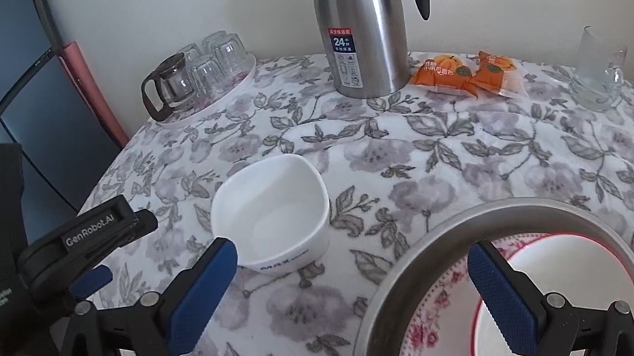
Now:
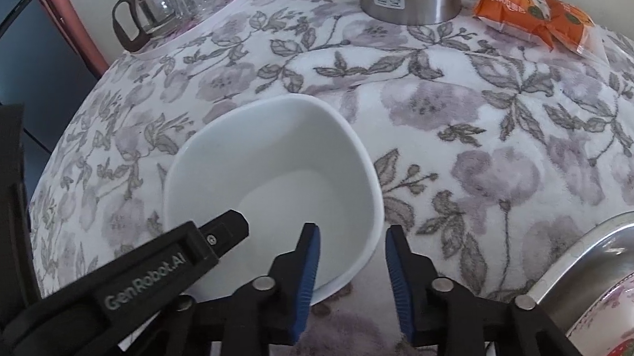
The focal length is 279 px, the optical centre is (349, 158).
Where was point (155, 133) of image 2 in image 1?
[191, 183]
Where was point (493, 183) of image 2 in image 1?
[417, 200]
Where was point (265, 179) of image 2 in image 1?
[271, 209]
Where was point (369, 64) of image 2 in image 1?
[338, 131]
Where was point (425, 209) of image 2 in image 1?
[371, 220]
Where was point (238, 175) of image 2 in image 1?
[254, 205]
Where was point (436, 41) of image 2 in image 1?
[386, 109]
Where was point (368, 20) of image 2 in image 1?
[339, 98]
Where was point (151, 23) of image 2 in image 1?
[173, 98]
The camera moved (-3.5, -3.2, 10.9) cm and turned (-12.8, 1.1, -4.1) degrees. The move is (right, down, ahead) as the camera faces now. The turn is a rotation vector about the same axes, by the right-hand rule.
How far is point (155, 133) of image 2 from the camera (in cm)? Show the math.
Match in image 1: (191, 183)
Lens distortion: too large to triangulate
Estimated depth ≈ 24.2 cm
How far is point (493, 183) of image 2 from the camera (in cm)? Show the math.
Match in image 1: (417, 200)
Lens distortion: too large to triangulate
Estimated depth ≈ 17.2 cm
